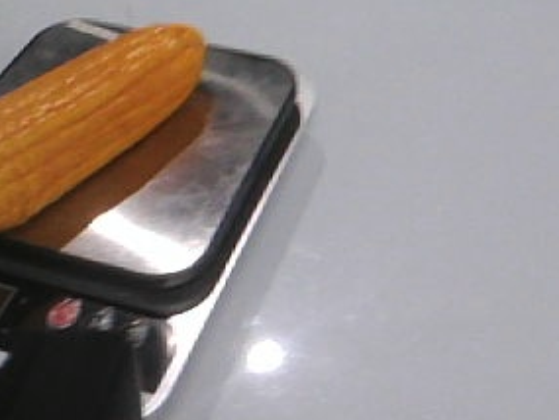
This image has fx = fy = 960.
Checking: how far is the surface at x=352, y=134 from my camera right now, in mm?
approx. 480 millimetres
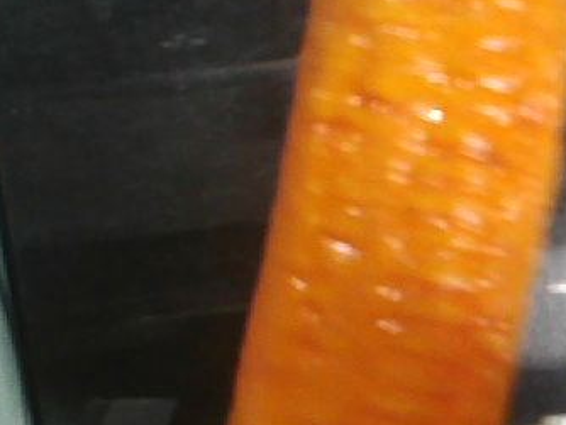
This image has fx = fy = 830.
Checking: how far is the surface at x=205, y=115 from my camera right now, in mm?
approx. 141 millimetres
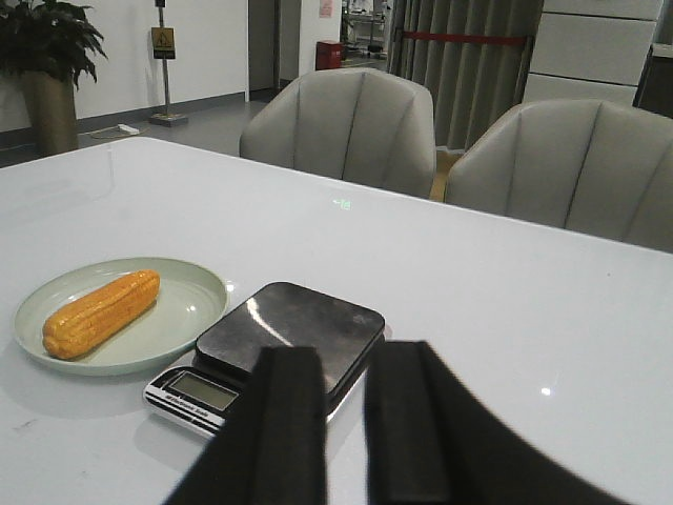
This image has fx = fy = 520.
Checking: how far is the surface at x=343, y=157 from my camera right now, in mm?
approx. 1303 millimetres
